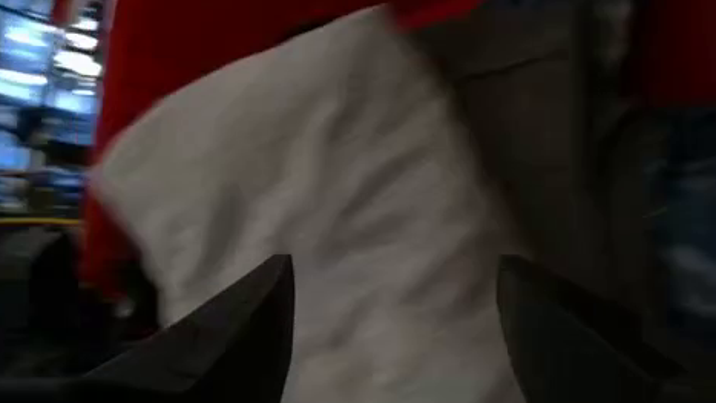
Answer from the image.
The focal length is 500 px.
**Order the surface at [5, 273] and the surface at [255, 242] by distance to the camera: which is closest?**
The surface at [255, 242] is nearer.

**Order the surface at [653, 391] and the surface at [101, 230] by distance to the camera: which is closest?**
The surface at [653, 391] is nearer.

**Order the surface at [595, 334] and the surface at [23, 241] by distance to the camera: which is closest?**
The surface at [595, 334] is nearer.

